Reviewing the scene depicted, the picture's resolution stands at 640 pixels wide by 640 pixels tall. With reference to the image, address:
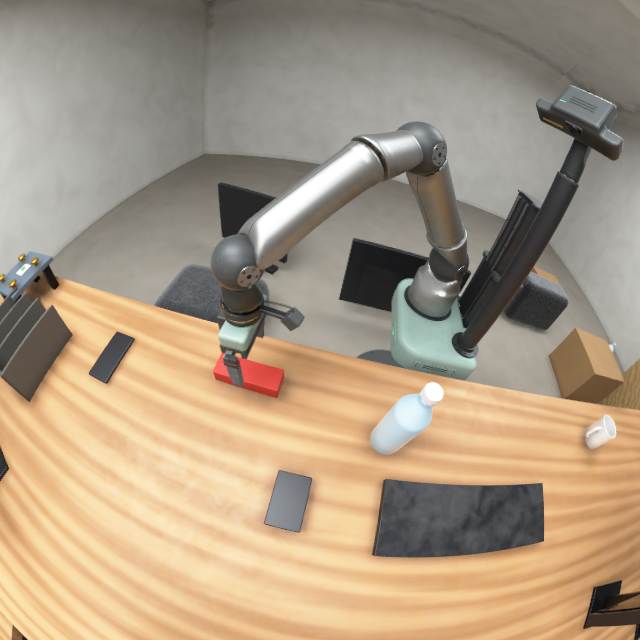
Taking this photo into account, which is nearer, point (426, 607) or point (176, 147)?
point (426, 607)

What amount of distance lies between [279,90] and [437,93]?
7.821ft

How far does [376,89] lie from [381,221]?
2297mm

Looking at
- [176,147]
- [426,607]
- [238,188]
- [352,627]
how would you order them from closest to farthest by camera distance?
[352,627] → [426,607] → [238,188] → [176,147]

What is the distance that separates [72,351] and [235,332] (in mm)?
591

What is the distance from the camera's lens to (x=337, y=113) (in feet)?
11.049

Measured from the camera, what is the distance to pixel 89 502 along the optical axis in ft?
1.093

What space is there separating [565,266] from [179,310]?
5.243 meters

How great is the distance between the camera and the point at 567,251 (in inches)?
126.27

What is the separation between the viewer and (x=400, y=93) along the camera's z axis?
293.6cm

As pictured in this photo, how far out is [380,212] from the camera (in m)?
2.987

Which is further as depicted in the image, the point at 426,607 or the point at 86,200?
the point at 86,200

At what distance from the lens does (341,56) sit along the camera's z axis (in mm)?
2664

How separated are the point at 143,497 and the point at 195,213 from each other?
2.765m

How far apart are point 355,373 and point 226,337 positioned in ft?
1.149

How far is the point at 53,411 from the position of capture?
16.99 inches

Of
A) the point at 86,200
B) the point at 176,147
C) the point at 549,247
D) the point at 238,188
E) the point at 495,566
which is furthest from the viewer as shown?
the point at 549,247

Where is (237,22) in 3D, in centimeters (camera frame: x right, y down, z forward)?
(-126.9, -457.6, 229.4)

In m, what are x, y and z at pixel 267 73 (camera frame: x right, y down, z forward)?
(-0.809, -3.797, 2.987)

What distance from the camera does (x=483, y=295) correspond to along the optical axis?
687 mm

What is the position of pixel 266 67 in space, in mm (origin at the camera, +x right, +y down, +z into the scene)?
(-821, -3873, 2909)

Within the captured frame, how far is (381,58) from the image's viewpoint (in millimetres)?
2584

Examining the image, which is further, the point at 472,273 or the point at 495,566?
the point at 472,273
